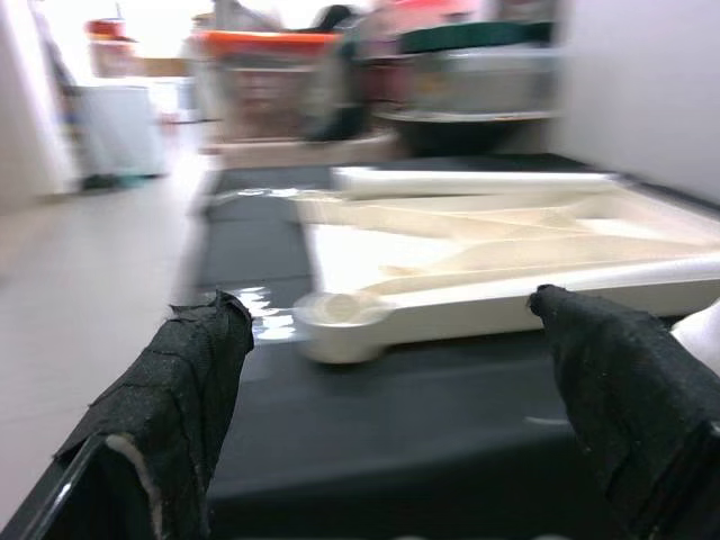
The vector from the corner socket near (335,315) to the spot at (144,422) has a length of 11.8 in.
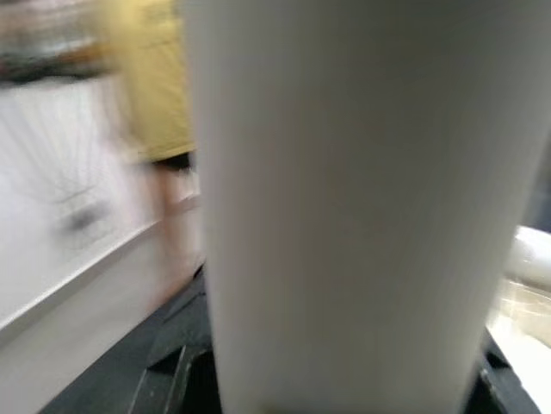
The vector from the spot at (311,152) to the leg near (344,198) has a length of 0.3 in.
